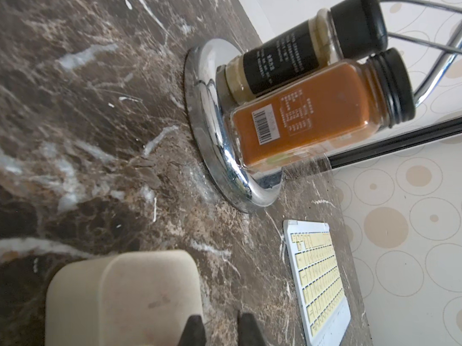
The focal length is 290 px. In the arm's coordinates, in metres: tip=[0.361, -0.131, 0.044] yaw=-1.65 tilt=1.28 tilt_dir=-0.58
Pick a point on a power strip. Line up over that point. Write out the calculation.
Power strip: pixel (101, 301)
Spot straight below the gripper: (126, 332)
Error right in the image ~ -0.037 m
Error up in the image ~ 0.005 m
Image right, in the arm's axes = (cos(yaw), sin(yaw)) = (cos(-1.65), sin(-1.65)) = (-0.079, -0.997)
Image up, in the arm's axes = (-sin(yaw), cos(yaw)) = (0.997, -0.079)
Move = error right * image right + error up * image up = -0.037 * (-0.079, -0.997) + 0.005 * (0.997, -0.079) = (0.008, 0.036) m
New position = tip + move = (0.361, -0.131) + (0.008, 0.036) = (0.369, -0.095) m
Length of the move = sqrt(0.008**2 + 0.036**2) = 0.037 m
Lined up before moving (within 0.02 m)? 0.037 >= 0.02, so no
